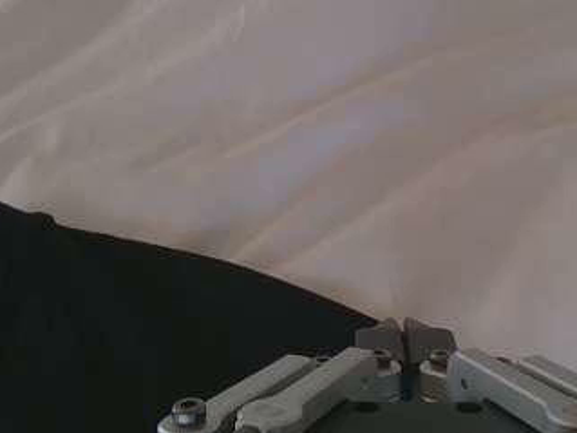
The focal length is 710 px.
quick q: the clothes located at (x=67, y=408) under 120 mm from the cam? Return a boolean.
False
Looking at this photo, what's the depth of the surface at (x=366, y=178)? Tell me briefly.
Maybe 273 mm.
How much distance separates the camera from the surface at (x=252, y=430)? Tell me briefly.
Maybe 126 mm.
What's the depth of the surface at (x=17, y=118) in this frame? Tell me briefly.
361 mm, roughly.
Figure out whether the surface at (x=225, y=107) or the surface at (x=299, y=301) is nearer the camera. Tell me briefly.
Should be the surface at (x=299, y=301).
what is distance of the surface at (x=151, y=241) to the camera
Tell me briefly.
Estimated at 279 mm.
